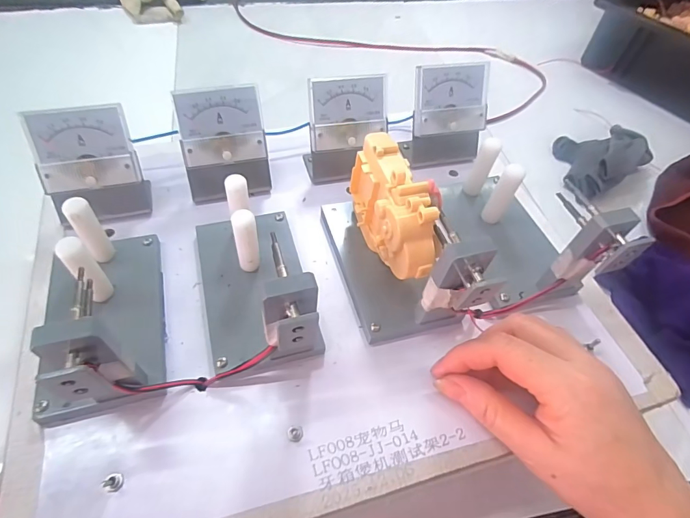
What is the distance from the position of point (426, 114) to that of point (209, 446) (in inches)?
11.69

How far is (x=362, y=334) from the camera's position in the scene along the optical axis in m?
0.27

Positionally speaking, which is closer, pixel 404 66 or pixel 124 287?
pixel 124 287

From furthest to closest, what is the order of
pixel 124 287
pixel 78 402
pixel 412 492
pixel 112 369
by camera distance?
pixel 412 492
pixel 124 287
pixel 78 402
pixel 112 369

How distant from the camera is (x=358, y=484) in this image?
0.22m

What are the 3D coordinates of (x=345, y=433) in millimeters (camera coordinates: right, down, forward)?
(-1, 101, 237)

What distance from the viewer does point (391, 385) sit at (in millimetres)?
258

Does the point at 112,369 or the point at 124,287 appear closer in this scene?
the point at 112,369

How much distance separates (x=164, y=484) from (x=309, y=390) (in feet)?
0.30

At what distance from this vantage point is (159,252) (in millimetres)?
293

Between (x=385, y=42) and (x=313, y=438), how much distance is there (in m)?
0.63

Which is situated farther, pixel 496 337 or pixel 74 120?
pixel 74 120

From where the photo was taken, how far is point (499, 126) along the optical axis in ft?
1.83

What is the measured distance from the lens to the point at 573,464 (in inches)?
8.26

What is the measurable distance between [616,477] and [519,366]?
63 millimetres

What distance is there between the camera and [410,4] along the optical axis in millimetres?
737

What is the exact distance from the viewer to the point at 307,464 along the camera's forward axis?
0.735ft

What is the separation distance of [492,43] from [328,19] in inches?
10.85

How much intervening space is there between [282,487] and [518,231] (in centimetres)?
25.1

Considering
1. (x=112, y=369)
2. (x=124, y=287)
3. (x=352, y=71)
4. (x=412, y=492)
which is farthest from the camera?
(x=352, y=71)

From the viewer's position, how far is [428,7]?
0.73 m

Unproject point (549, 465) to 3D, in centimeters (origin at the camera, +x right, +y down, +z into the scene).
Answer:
(10.6, 10.7, 21.8)

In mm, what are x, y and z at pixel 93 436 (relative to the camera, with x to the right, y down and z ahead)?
(-138, 97, 216)
